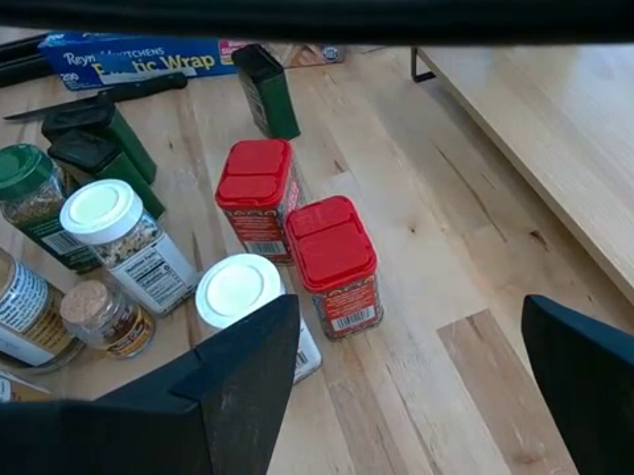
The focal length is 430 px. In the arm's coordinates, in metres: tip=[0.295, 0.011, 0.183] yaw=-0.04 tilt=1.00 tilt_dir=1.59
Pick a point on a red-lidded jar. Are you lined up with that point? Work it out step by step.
Red-lidded jar: at (333, 251)
Where the gripper would land if lowered vertically: (416, 455)
Error right in the image ~ -0.044 m
Error up in the image ~ 0.100 m
Image right, in the arm's axes = (cos(yaw), sin(yaw)) = (cos(-0.04), sin(-0.04)) = (0.999, -0.040)
Image up, in the arm's axes = (-sin(yaw), cos(yaw)) = (0.040, 0.999)
Move = error right * image right + error up * image up = -0.044 * (0.999, -0.040) + 0.100 * (0.040, 0.999) = (-0.040, 0.102) m
New position = tip + move = (0.295, 0.011) + (-0.040, 0.102) = (0.255, 0.113) m
Length of the move = sqrt((-0.040)**2 + 0.102**2) = 0.110 m
Lined up (within 0.02 m)? 0.110 >= 0.02, so no
